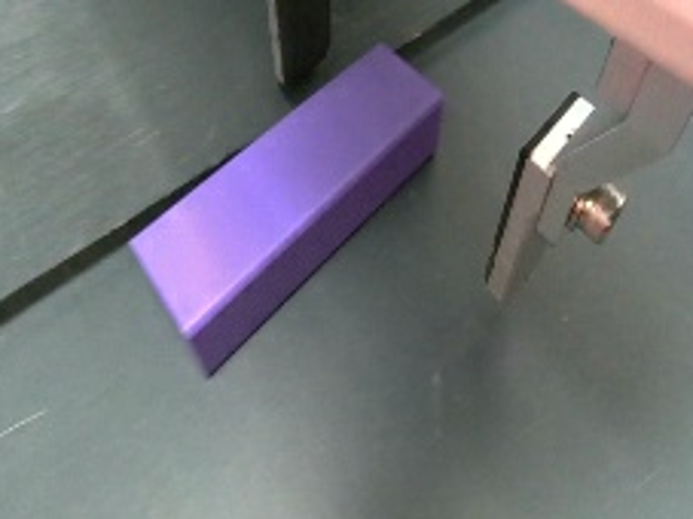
Query: Actual length of the block, please. Report lengths in inches. A rough figure will do.
Result: 4 inches
